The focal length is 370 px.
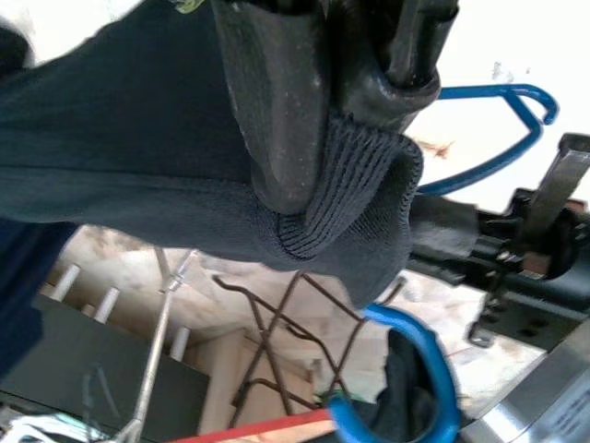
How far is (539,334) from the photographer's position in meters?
0.185

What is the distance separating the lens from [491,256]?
0.179 metres

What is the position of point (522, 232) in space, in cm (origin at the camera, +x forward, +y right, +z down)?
(17.8, 10.7, 0.7)

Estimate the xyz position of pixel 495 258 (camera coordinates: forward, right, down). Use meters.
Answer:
(0.178, 0.095, 0.020)

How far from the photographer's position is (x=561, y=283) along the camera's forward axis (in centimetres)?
16.5

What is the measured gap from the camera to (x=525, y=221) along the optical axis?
0.181 meters

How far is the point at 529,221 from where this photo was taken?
0.178 metres

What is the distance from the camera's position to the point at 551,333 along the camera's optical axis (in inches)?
7.15

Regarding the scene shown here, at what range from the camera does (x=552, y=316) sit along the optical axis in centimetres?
17.4

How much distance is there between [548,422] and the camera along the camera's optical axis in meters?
0.163

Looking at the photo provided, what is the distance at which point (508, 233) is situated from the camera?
7.05 inches

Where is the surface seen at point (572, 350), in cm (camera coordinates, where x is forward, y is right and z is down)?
(16.4, 12.1, 5.8)
